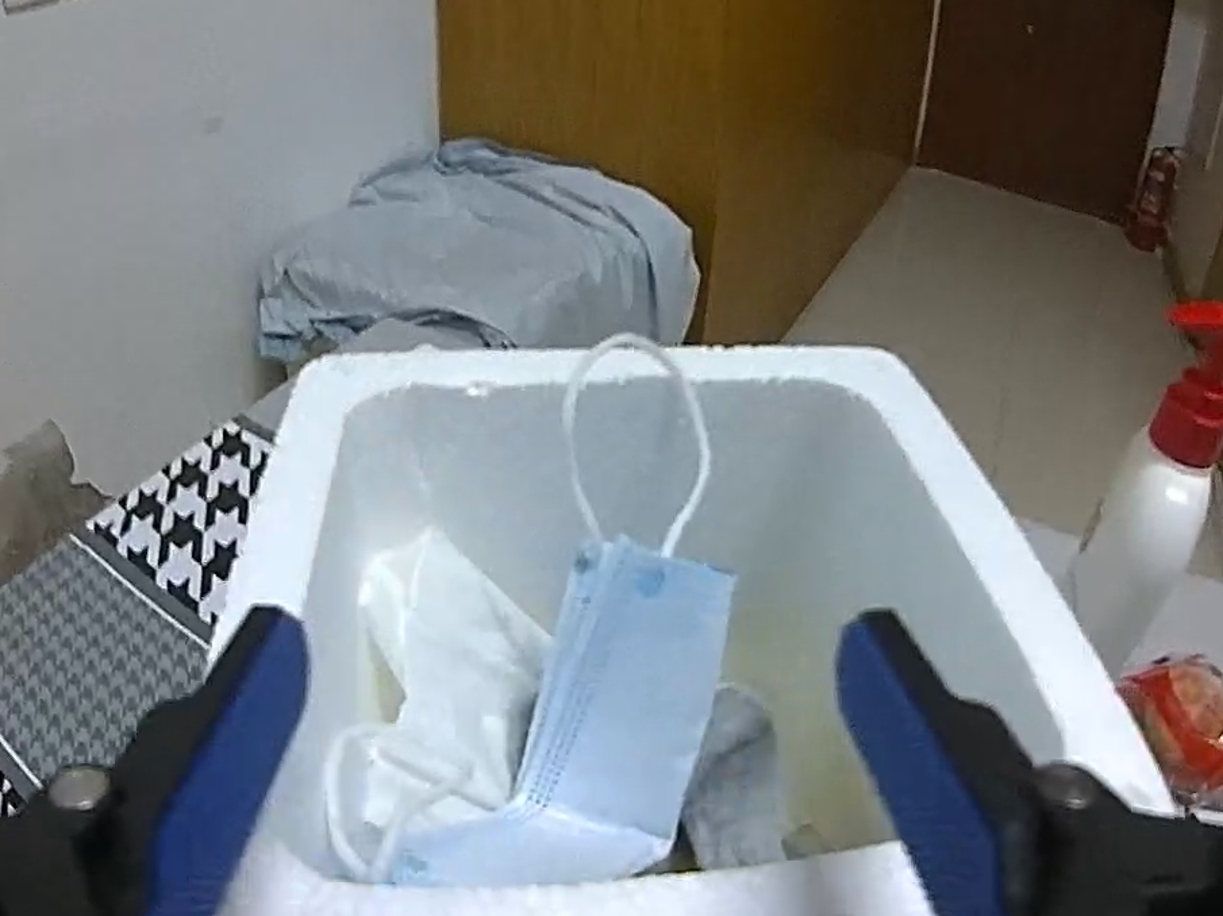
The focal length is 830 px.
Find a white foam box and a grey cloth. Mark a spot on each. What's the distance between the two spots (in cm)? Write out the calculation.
White foam box: pixel (842, 504), depth ≈ 23.0 cm
Grey cloth: pixel (497, 242), depth ≈ 126.7 cm
Gap in the image plane ≈ 33.2 cm
Depth gap = 126.7 − 23.0 = 103.7 cm
Straight-line distance = √(gap in the image plane² + depth gap²) = √(33.2² + 103.7²) = 108.9 cm
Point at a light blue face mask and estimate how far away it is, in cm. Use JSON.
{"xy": [639, 632], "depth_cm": 20.7}
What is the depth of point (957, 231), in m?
2.821
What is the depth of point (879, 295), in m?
2.348
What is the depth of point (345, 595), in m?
0.193
